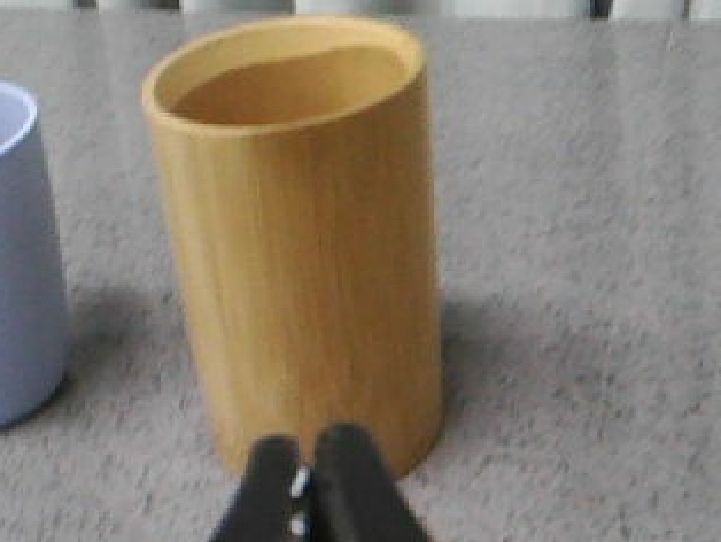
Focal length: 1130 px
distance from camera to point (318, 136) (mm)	288
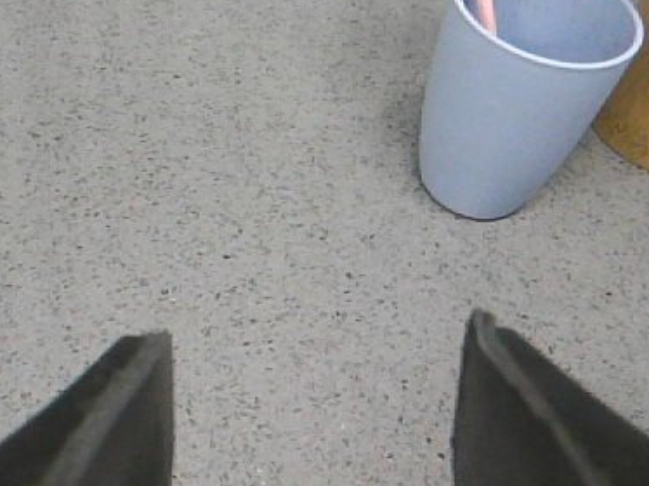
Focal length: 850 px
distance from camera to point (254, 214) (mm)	383
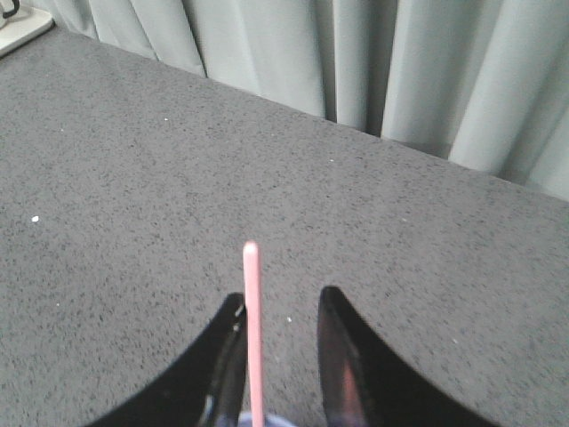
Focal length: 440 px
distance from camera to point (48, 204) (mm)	501
